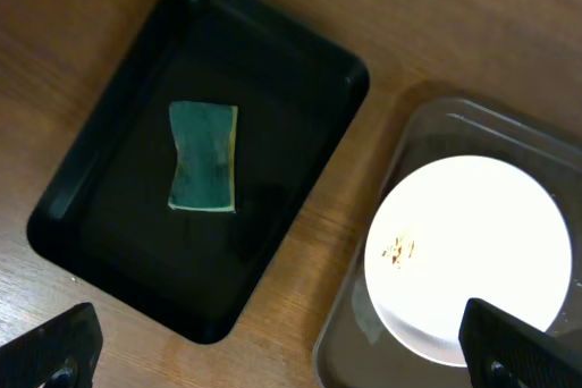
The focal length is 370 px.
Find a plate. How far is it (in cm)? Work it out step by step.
Position in the image: (467, 241)
Endpoints: (371, 298), (560, 214)
Apparent size = sqrt((560 - 371)^2 + (298 - 214)^2) = 207 px
Actual size: about 18.8 cm
Distance from the camera = focal length * actual size / apparent size = 370 * 18.8 / 207 = 33.6 cm
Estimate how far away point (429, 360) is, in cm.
34.5
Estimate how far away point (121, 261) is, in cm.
33.5
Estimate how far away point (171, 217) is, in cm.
33.8
